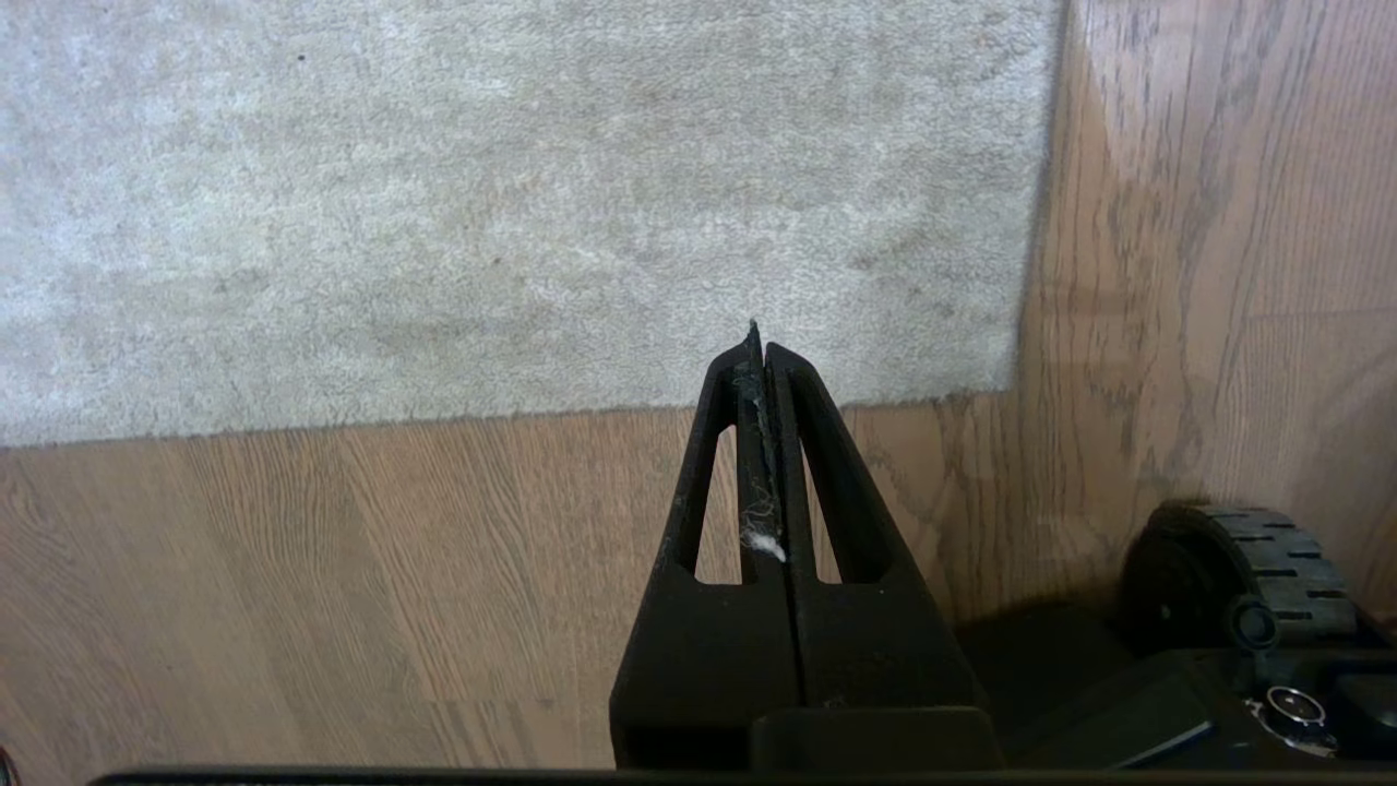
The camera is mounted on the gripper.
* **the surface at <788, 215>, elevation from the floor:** 0.017 meters
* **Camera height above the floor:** 0.462 meters
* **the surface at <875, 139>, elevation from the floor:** 0.016 meters
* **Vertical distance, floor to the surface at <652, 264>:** 0.017 meters
